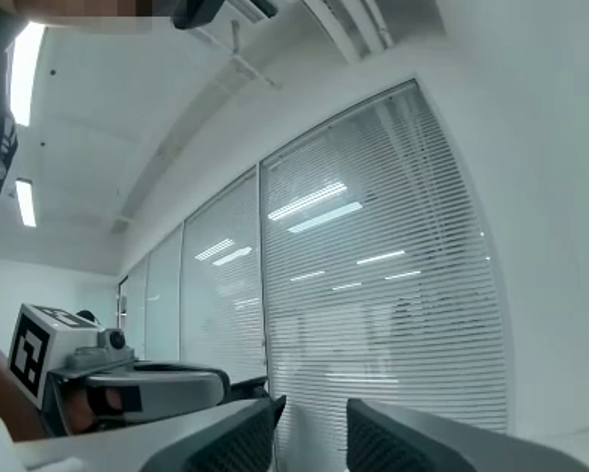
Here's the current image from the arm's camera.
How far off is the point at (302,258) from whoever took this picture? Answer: 4.0 feet.
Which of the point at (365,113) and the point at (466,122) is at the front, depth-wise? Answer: The point at (466,122).
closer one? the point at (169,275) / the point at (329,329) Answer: The point at (329,329).
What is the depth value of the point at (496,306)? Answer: 2.0 feet.
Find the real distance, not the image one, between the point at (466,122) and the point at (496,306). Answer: 2.7 feet.
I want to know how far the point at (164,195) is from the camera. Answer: 10.2 feet.
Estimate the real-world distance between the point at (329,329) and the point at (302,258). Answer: 1.4 feet.
